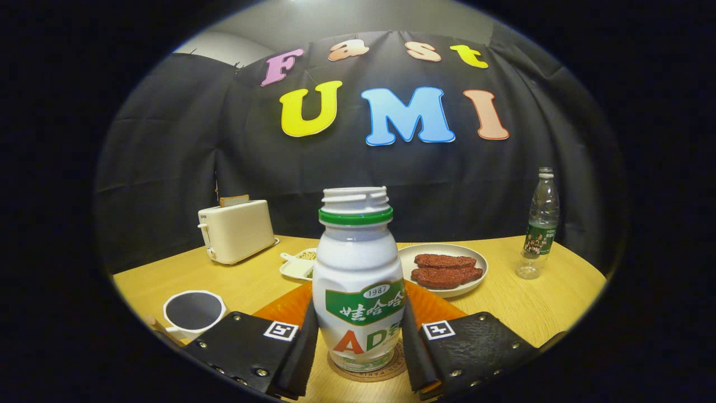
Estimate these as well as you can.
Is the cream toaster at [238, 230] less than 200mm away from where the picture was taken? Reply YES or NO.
NO
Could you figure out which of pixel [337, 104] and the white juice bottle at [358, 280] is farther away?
The farther one is pixel [337, 104].
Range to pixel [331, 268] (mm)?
That's 89mm.
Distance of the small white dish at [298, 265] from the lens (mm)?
The small white dish at [298, 265] sits about 363mm away.
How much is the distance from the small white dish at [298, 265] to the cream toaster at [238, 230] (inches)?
They're about 9.8in apart.
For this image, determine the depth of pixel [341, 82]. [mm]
About 632mm.
